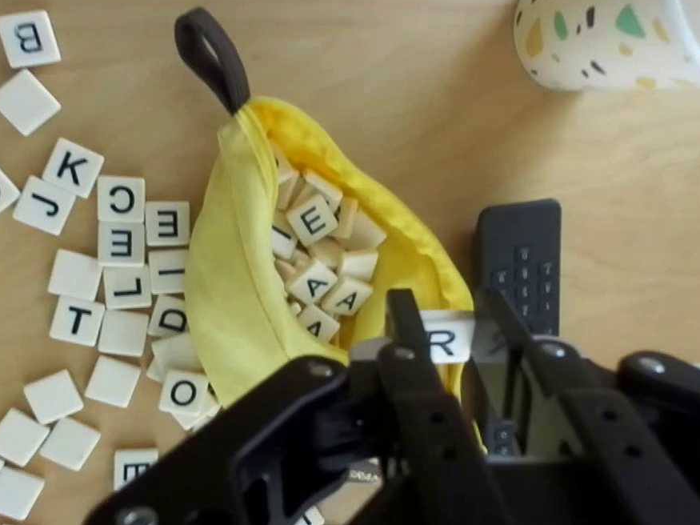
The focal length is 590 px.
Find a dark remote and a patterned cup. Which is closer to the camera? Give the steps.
Dark remote: pixel (518, 260), depth ~ 28.6 cm
Patterned cup: pixel (594, 29), depth ~ 23.3 cm
Compare the depths: 23.3 < 28.6
Answer: patterned cup
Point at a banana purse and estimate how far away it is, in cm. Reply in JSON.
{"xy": [235, 284], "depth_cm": 23.0}
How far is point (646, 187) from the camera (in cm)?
33.3
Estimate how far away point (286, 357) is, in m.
0.232
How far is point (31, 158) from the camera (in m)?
0.242
